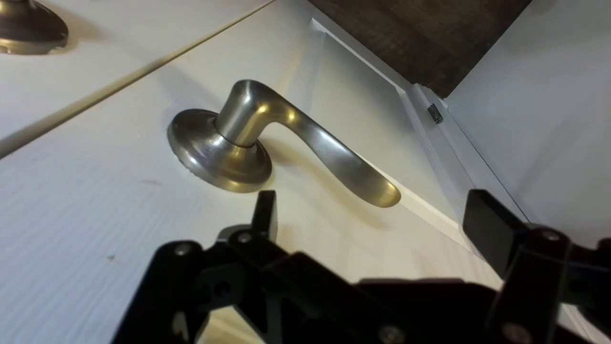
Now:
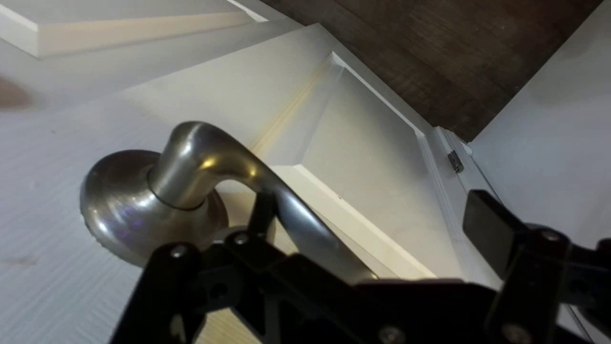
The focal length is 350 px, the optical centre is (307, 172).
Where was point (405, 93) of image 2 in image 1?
[386, 51]
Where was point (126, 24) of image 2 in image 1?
out of view
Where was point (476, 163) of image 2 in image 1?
[452, 115]
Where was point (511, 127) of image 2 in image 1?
[484, 82]
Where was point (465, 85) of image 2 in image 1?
[441, 42]
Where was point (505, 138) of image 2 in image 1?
[478, 93]
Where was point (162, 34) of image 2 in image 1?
out of view
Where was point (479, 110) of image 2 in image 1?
[454, 67]
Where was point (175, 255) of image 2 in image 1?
on the gripper
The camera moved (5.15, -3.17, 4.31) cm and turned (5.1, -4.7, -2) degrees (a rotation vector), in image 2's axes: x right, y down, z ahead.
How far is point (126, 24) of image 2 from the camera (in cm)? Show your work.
In image 1: out of view, so can't triangulate
Depth by eye ≈ 38.2 cm
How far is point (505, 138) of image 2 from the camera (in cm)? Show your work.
In image 1: (478, 93)
Lens distortion: small
With the camera's turn undone = (478, 93) rotated by (-5.1, 4.7, 2) degrees = (514, 129)
Shift in x = 514 - 505 = 9 px, too small to triangulate
Depth by eye ≈ 94.0 cm
